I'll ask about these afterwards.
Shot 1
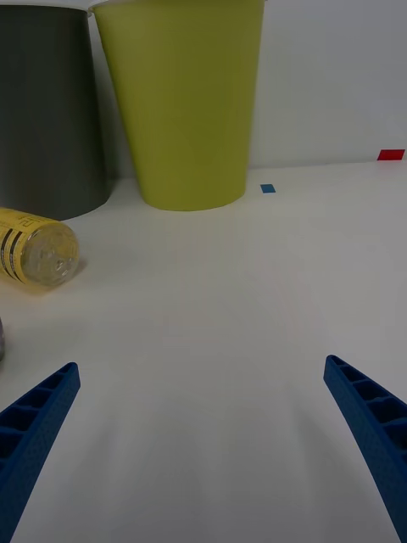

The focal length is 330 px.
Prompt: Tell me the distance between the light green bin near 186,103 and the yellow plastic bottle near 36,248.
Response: 22.3 cm

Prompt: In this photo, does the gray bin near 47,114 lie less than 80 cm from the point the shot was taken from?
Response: yes

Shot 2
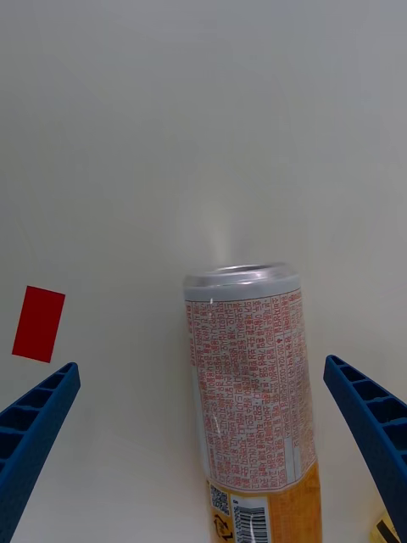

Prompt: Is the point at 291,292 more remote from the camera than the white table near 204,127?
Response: no

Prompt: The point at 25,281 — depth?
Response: 16.4 cm

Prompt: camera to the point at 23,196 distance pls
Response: 16.2 cm

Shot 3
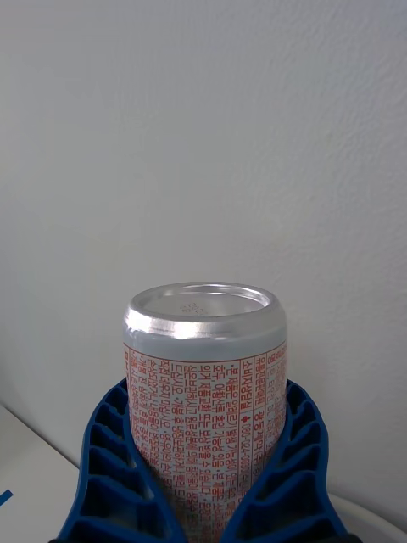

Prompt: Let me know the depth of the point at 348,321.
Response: 15.5 cm

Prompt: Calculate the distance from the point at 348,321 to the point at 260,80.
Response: 11.4 cm

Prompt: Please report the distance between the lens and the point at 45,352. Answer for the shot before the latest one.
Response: 16.7 cm

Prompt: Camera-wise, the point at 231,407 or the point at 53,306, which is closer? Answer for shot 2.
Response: the point at 231,407

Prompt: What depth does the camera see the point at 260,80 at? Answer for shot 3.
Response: 13.9 cm

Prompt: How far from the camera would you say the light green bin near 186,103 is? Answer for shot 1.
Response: 36.5 cm

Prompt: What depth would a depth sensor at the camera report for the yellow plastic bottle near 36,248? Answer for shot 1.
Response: 28.2 cm

